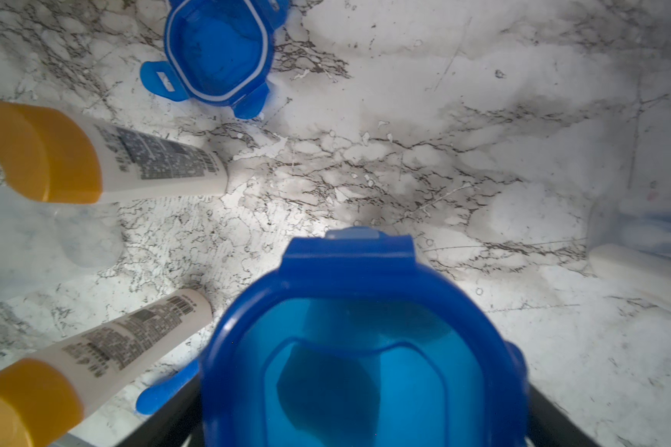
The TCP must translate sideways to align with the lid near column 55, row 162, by 12.1 centimetres left.
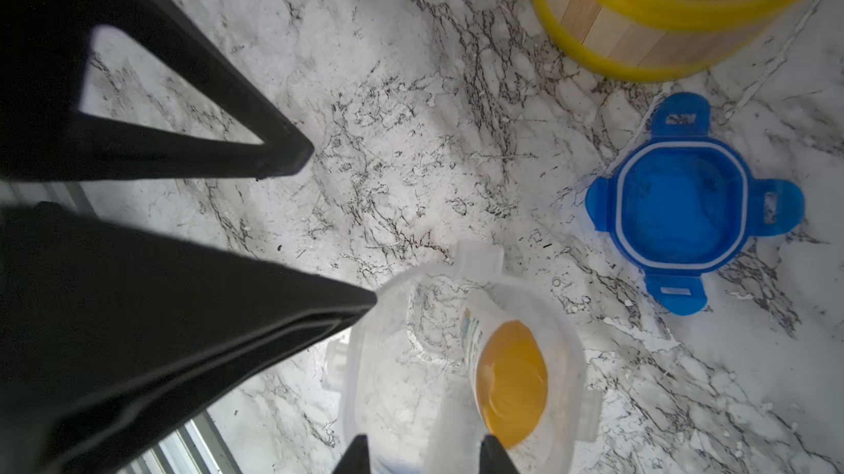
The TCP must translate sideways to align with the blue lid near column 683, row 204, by 16.6 centimetres right.
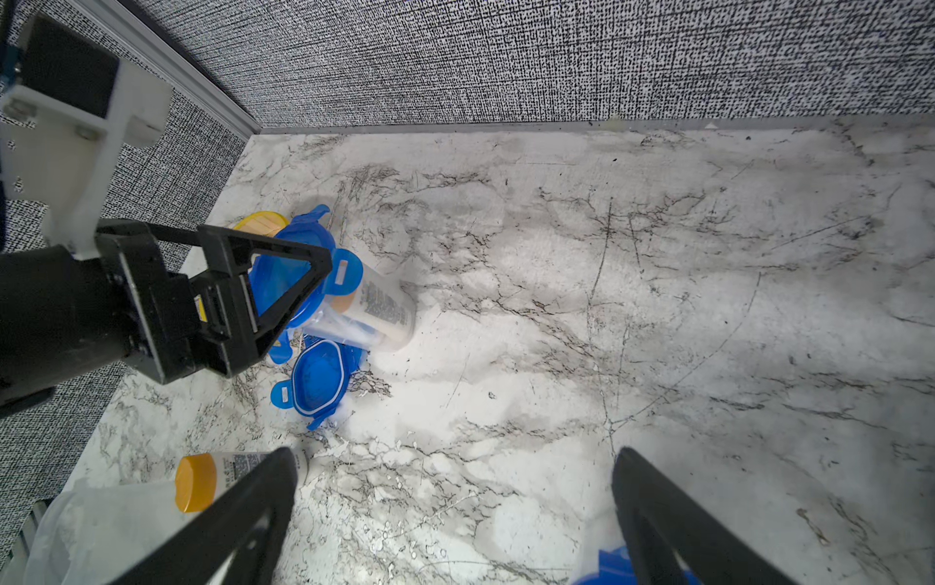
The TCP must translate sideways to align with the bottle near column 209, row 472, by 21.0 centimetres left.
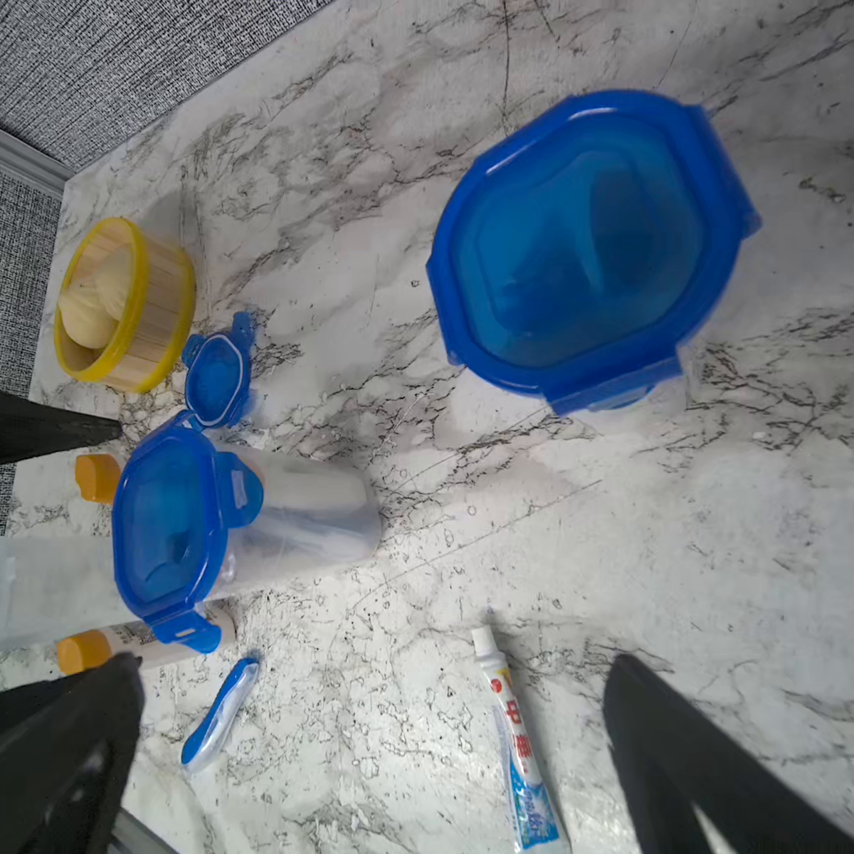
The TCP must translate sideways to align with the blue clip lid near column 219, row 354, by 15.4 centimetres left.
